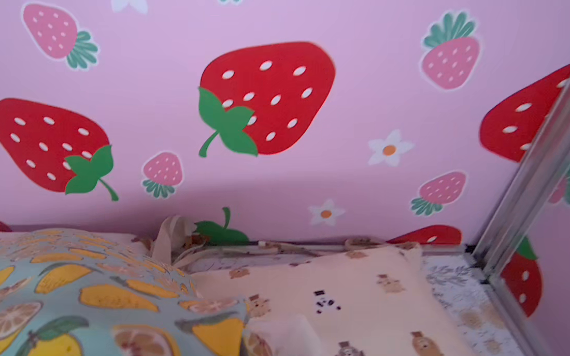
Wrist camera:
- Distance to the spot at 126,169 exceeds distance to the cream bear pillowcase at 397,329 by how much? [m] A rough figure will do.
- approx. 0.10 meters
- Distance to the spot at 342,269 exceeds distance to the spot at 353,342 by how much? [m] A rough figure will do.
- approx. 0.10 meters
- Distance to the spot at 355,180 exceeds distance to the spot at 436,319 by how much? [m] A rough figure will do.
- approx. 0.11 meters
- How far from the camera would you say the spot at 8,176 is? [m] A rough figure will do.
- approx. 0.51 meters
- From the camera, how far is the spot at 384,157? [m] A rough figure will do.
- approx. 0.55 meters
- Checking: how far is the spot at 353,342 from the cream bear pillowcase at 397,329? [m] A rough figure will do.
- approx. 0.06 meters
